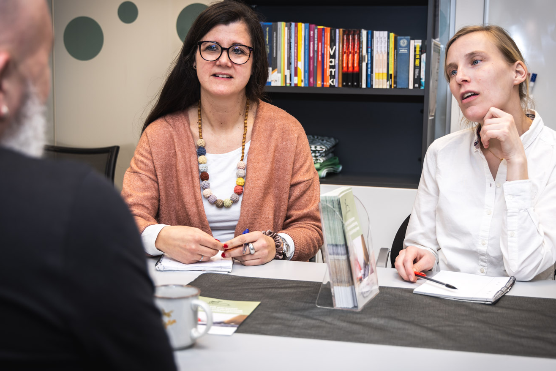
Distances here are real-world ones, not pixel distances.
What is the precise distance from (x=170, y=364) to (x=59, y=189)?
0.23 meters

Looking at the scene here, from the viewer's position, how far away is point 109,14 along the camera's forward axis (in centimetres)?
296

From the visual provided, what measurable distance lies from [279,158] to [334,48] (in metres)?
1.08

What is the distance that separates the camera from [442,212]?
5.33 ft

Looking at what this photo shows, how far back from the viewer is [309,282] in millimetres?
1306

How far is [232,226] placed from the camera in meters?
1.80

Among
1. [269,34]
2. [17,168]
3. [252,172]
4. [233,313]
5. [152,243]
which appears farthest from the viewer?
[269,34]

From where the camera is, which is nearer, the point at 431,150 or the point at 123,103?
the point at 431,150

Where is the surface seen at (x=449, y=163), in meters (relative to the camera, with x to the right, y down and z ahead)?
(0.55, -0.07, 1.67)

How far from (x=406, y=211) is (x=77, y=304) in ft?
7.38

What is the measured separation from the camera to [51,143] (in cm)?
317

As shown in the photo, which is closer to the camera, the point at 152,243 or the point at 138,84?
the point at 152,243

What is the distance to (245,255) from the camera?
4.70 ft

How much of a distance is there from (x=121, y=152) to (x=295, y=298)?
2167 mm

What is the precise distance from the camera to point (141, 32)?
2.94 meters

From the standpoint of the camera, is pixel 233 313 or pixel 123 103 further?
pixel 123 103

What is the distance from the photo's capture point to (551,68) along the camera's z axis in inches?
106

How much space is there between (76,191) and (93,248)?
61mm

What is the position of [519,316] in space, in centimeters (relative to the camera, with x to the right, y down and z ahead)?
(51, 28, 109)

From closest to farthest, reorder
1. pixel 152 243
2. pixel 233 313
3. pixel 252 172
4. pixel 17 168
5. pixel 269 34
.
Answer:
pixel 17 168, pixel 233 313, pixel 152 243, pixel 252 172, pixel 269 34

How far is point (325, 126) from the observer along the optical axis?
310cm

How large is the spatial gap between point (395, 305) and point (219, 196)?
0.82 metres

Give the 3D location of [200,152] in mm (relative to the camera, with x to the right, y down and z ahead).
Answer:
(-270, -114, 1825)
